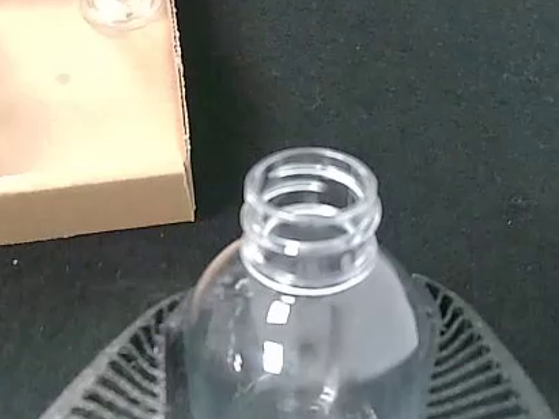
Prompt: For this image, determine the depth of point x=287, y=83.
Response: Around 0.286 m.

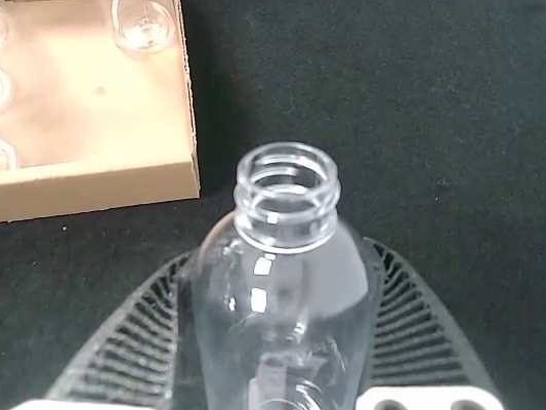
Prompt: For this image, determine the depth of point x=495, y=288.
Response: Around 0.246 m.

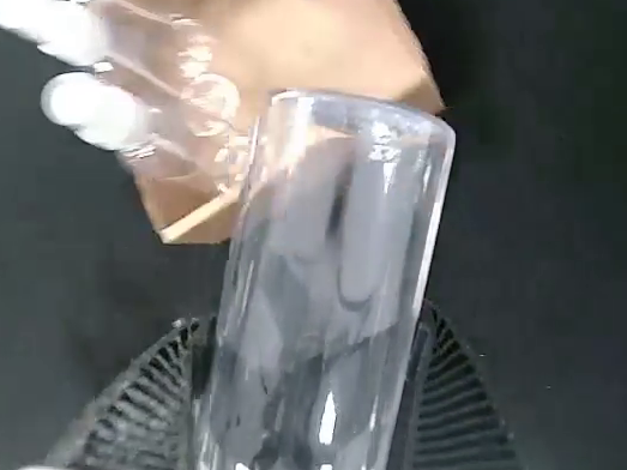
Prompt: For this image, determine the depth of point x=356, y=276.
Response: Around 0.108 m.

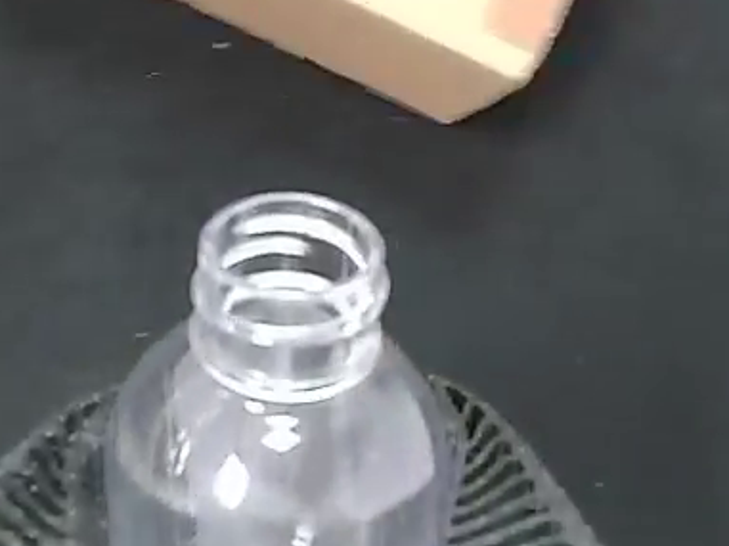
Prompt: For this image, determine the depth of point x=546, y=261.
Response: Around 0.275 m.

